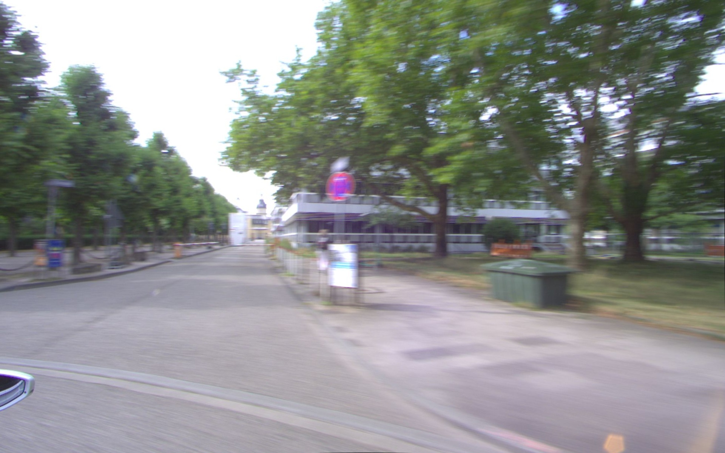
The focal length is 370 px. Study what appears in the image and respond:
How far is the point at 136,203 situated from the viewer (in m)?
25.4

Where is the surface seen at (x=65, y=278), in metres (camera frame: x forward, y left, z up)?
(12.51, 10.04, -1.46)

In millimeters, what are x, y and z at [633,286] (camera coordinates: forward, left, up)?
(10283, -7492, -1418)

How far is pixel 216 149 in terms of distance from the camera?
16.6m

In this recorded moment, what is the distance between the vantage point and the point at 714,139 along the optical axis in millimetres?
18282

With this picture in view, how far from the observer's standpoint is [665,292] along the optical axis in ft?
28.7

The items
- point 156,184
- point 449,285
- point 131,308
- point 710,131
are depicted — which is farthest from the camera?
point 156,184

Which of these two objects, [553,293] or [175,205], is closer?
[553,293]

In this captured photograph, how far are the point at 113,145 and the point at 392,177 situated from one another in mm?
16270

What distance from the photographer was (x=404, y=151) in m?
11.0

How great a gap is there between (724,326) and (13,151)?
62.1ft

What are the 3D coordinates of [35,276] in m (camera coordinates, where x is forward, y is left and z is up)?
(13.10, 11.58, -1.45)

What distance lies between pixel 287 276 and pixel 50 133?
9459mm

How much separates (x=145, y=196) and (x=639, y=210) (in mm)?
29579

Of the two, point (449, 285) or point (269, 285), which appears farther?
point (269, 285)

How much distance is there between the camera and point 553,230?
141 ft

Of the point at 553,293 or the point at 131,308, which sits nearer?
the point at 553,293

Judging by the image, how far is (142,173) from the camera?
2503 centimetres

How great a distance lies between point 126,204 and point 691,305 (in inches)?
1141

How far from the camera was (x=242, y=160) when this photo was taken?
1863 centimetres

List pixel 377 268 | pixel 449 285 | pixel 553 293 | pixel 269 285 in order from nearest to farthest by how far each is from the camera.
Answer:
pixel 553 293 → pixel 449 285 → pixel 269 285 → pixel 377 268

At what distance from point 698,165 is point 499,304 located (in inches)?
771

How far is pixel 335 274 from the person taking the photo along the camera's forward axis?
14.7m
